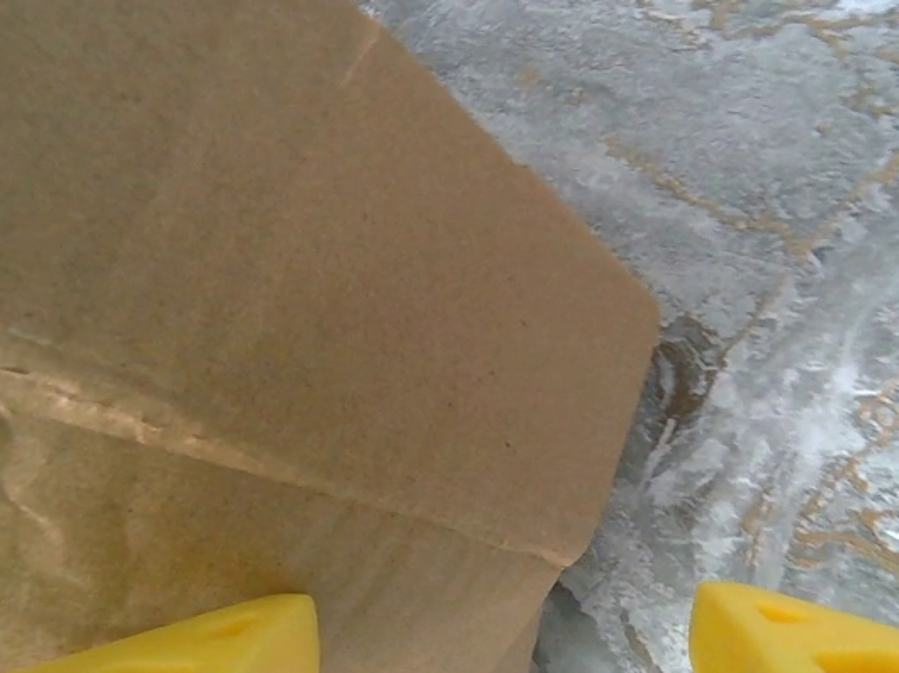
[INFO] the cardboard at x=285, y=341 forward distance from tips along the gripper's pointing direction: 0.007 metres.
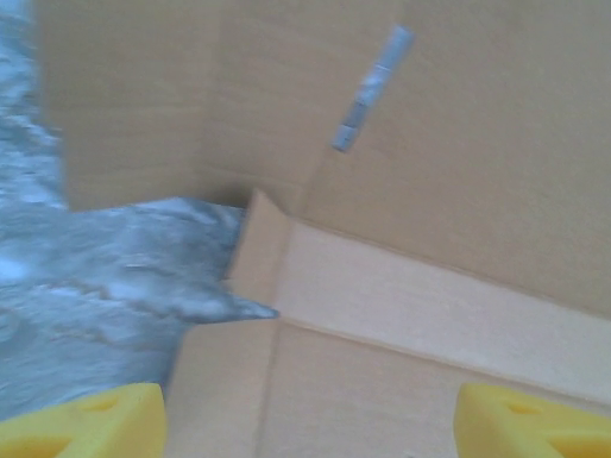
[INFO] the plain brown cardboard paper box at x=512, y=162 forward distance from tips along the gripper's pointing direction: 0.129 metres.
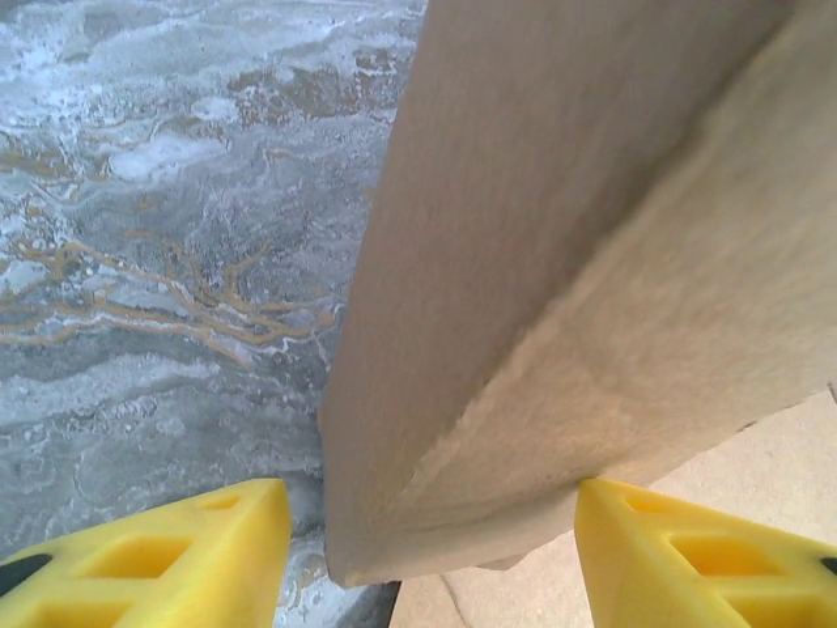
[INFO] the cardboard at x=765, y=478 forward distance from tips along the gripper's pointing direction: 0.128 metres.
